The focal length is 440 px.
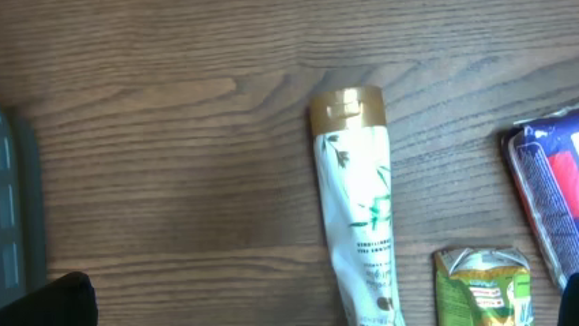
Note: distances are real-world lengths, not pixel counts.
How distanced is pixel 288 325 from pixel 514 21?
0.265m

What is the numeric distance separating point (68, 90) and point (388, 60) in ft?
0.784

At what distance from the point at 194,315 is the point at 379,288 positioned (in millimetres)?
142

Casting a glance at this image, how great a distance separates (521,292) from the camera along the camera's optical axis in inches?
9.90

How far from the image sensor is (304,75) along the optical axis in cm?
31.5

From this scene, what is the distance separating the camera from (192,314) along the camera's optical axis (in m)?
0.324

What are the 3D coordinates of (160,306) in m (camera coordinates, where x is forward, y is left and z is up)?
(0.328, 0.092, -0.102)

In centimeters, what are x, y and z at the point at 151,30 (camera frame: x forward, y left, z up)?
(33.2, 10.2, 9.9)

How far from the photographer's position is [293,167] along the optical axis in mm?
315

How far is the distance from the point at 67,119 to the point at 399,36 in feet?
0.830

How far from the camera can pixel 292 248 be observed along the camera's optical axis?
0.315 m

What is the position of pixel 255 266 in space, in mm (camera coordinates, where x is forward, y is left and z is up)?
(318, 23, -73)

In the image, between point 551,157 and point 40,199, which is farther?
point 40,199

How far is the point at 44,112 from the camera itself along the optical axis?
0.343 meters

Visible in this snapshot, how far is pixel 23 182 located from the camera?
32.4cm

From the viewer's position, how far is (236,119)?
0.322m

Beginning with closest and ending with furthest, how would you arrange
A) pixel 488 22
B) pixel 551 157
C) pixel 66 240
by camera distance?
pixel 551 157 → pixel 488 22 → pixel 66 240

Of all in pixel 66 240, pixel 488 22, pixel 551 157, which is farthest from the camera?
pixel 66 240

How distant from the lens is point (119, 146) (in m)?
0.334

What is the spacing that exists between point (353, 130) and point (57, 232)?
0.234m

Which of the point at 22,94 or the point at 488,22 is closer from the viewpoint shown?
the point at 488,22

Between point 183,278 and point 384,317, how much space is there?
149 millimetres

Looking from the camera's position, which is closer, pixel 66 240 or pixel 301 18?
pixel 301 18
